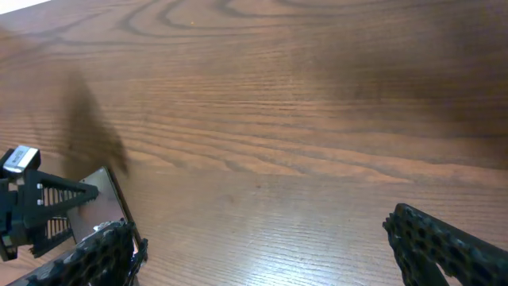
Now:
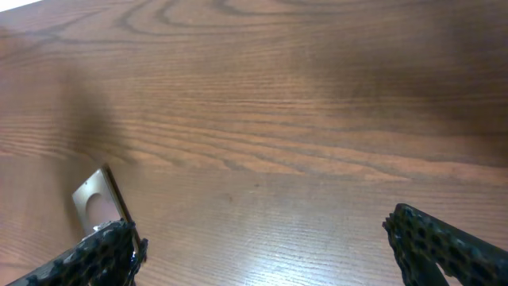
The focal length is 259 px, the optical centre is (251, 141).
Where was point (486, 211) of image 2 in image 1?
[489, 213]
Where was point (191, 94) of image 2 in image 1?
[193, 95]
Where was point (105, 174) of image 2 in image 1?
[107, 175]
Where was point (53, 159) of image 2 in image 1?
[55, 160]
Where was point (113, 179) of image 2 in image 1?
[115, 179]
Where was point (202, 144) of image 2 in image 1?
[204, 146]
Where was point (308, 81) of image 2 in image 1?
[310, 83]
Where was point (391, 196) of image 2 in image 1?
[393, 198]
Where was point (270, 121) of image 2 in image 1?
[271, 123]
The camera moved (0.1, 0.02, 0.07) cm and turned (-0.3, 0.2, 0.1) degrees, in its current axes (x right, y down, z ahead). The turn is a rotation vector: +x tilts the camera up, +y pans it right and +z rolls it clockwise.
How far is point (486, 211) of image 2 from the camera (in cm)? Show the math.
Match in image 1: (489, 213)
Lens distortion: small
With the camera's turn undone = (489, 213) rotated by (0.3, -0.2, -0.1) degrees = (487, 211)
Shift in x = 487 - 486 = 1 px, too small to triangulate
Depth by eye ≈ 23.1 cm
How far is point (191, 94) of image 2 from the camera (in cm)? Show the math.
Match in image 1: (193, 95)
Lens distortion: small
With the camera's turn undone = (193, 95) rotated by (0.3, -0.2, -0.1) degrees = (192, 94)
Shift in x = 192 - 191 = 1 px, too small to triangulate
Depth by eye ≈ 37.2 cm
